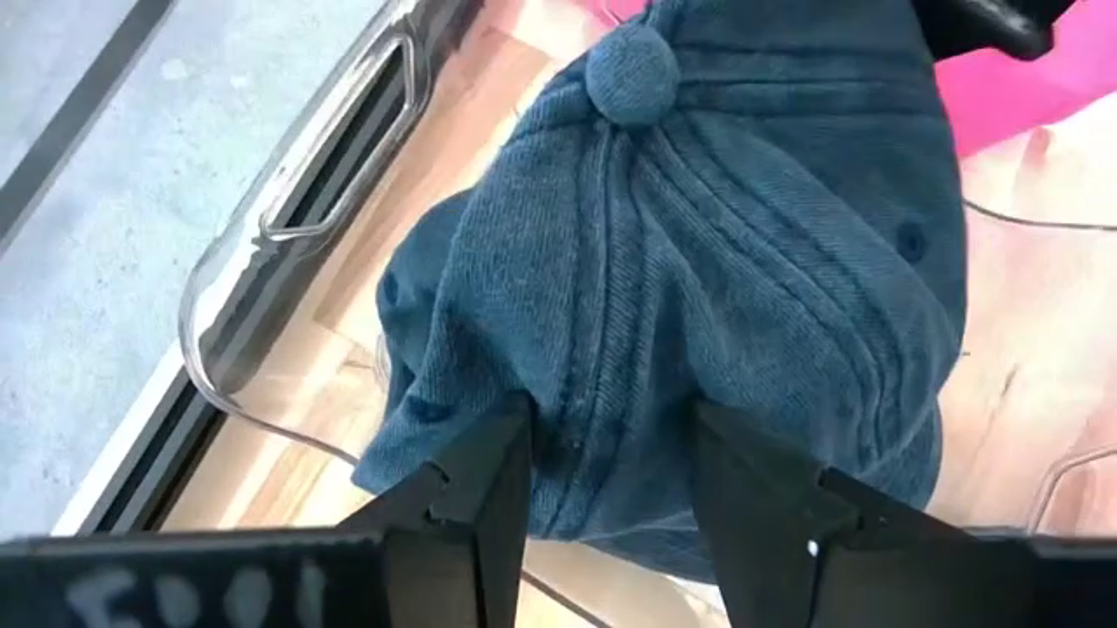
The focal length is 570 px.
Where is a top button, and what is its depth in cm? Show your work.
Location: (630, 63)
Opposite edges: (601, 40), (664, 112)
Apparent span = √((664 - 601)² + (112 - 40)²) = 96 px
True span ≈ 1.7 cm
Distance from the camera = focal length × true span / apparent span = 570 × 1.7 / 96 = 10.1 cm
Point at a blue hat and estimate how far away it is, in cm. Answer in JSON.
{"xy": [700, 243], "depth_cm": 10.4}
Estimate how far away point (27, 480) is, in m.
1.081
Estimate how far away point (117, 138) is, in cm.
120.3
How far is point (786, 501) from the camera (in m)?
0.067
